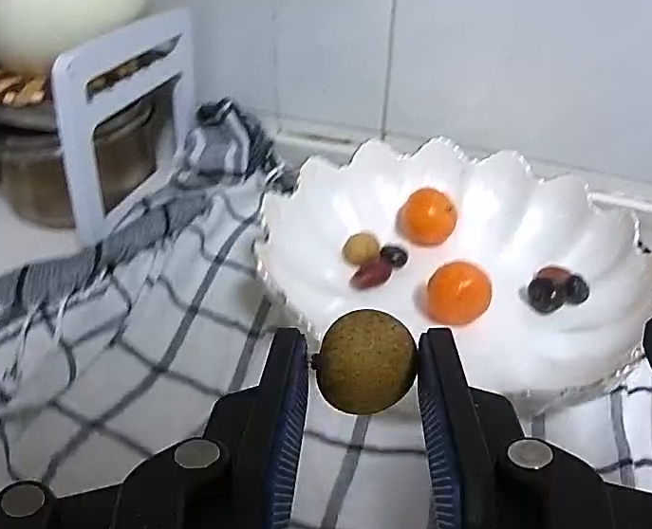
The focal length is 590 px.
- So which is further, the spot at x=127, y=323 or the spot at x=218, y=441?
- The spot at x=127, y=323.
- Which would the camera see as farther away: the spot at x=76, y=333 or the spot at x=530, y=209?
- The spot at x=530, y=209.
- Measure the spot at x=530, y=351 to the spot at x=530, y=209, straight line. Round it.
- About 14 cm.
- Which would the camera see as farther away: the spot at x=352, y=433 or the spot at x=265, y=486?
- The spot at x=352, y=433.
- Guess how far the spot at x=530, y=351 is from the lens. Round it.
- About 38 cm.
